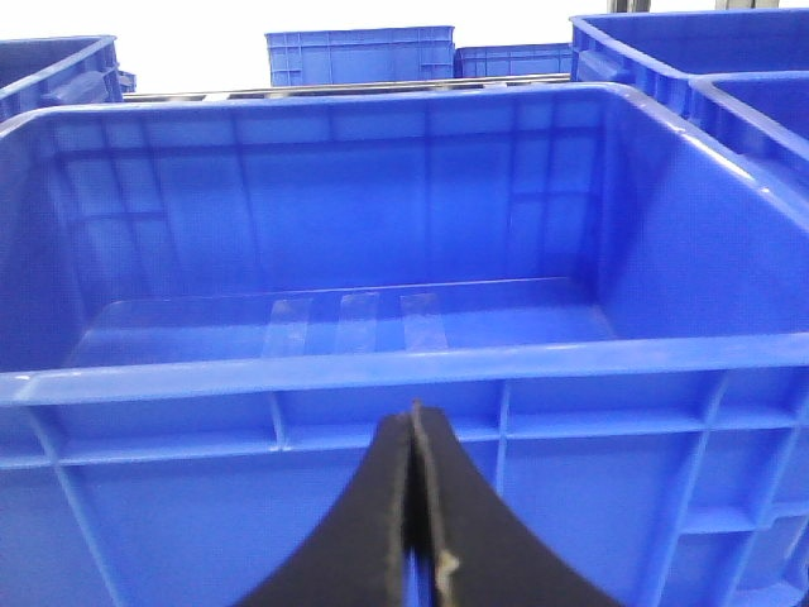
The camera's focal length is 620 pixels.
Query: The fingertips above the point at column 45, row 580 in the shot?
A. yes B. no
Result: A.
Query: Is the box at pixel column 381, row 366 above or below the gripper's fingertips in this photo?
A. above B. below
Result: A.
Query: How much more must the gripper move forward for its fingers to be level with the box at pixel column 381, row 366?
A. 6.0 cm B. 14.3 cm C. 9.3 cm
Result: A.
